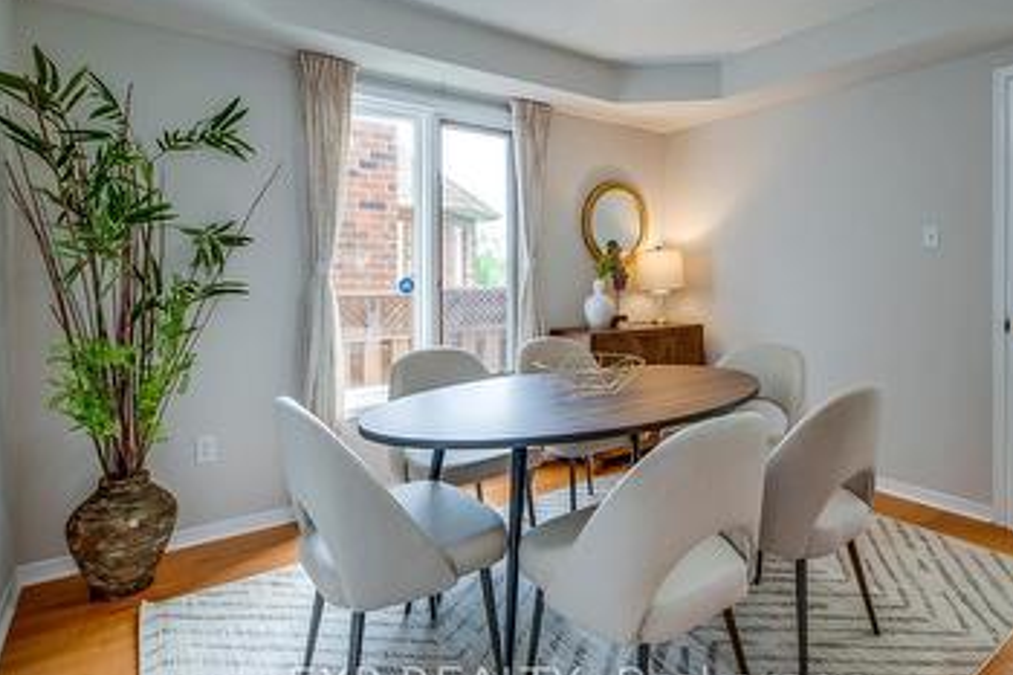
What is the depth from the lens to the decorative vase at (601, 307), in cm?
388.1
